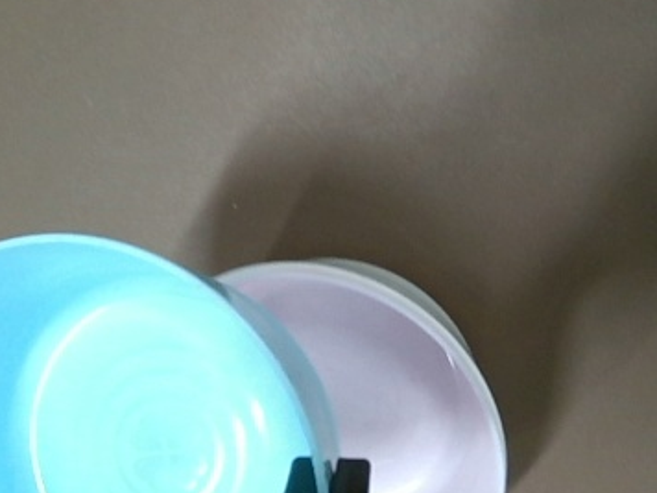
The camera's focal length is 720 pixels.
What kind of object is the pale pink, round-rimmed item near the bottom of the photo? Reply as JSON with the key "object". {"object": "bowl"}
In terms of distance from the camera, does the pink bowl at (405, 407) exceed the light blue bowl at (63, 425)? yep
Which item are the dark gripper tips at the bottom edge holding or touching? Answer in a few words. The light blue bowl's rim
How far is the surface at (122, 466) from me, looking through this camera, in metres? 0.188 meters
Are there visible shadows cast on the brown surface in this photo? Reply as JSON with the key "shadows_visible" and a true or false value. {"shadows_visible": true}
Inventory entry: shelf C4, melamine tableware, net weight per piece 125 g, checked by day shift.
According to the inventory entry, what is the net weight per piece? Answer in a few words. 125 g
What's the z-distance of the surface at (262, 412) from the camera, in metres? 0.180 meters
